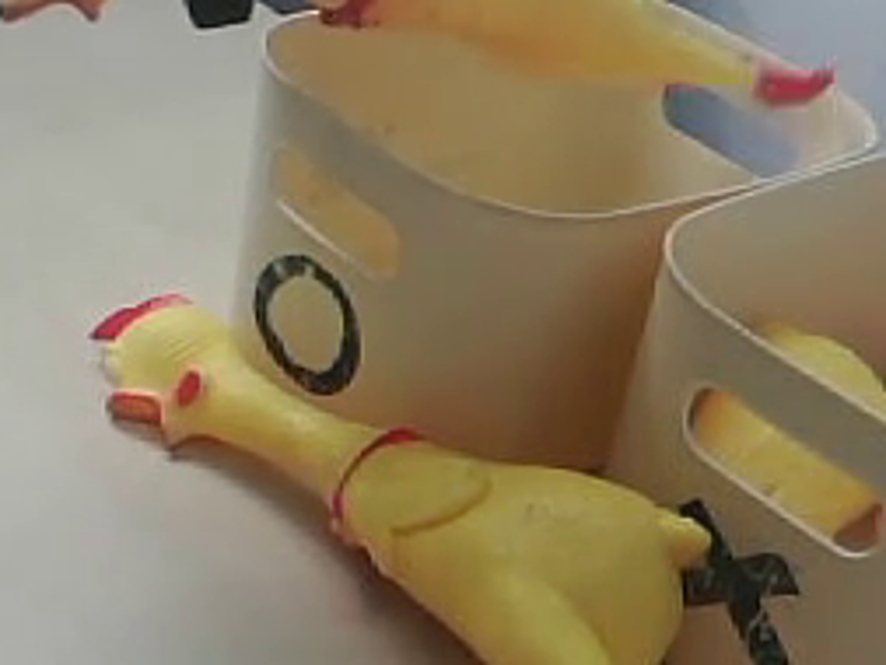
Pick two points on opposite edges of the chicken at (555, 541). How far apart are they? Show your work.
Actual size ≈ 7.1 cm
Endpoints: (477, 652), (598, 481)
Size in the image = √((598 - 477)² + (652 - 481)²) = 209 px
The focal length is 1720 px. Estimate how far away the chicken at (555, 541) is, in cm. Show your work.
Depth = focal length × actual size / size in the image = 1720 × 7.1 / 209 = 58.4 cm
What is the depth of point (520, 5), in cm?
60.3
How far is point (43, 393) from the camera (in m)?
0.70
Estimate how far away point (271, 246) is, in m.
0.69
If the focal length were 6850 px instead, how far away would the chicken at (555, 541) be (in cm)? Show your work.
Depth = focal length × actual size / size in the image = 6850 × 7.1 / 209 = 232.7 cm
